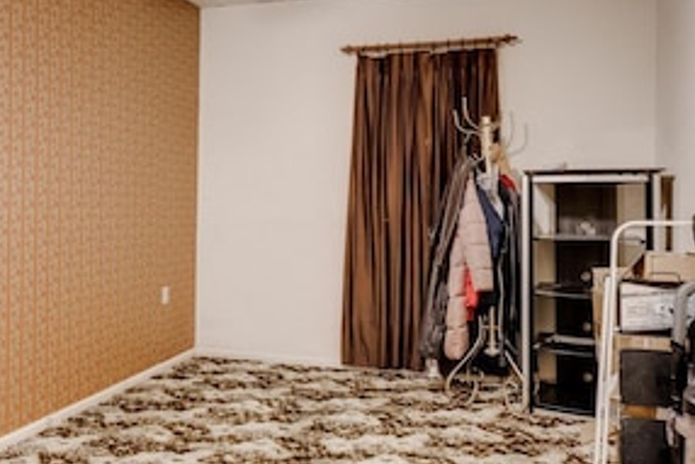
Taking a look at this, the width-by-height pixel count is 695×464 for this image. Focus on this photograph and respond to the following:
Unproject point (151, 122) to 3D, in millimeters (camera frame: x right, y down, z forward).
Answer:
(-1242, -693, 4172)

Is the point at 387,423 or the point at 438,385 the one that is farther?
the point at 438,385

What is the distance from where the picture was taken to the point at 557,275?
4.15 meters

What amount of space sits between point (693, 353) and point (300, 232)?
9.54 ft

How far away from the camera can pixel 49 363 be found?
10.8 feet

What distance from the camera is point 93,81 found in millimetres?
3540

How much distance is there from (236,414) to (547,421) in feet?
5.15

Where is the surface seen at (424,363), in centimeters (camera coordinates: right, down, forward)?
(46, 82, 449)

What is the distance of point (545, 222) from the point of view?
4.23 metres

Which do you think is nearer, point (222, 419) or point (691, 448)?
point (691, 448)

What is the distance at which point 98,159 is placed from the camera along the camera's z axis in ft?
11.9

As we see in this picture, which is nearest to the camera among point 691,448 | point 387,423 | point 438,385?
point 691,448

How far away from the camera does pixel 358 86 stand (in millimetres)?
4504

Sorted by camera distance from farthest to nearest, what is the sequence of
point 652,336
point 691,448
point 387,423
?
1. point 387,423
2. point 652,336
3. point 691,448

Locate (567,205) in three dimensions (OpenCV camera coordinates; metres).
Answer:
(1.28, -0.17, 4.15)

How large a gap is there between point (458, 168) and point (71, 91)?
88.7 inches

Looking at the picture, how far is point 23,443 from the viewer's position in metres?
3.06

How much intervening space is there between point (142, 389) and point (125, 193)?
1.14 m

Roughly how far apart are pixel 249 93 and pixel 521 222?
2048 mm

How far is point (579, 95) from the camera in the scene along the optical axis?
4.30 m

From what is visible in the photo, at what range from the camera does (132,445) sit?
3.08m

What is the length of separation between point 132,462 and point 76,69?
195cm

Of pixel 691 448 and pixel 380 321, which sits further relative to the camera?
pixel 380 321
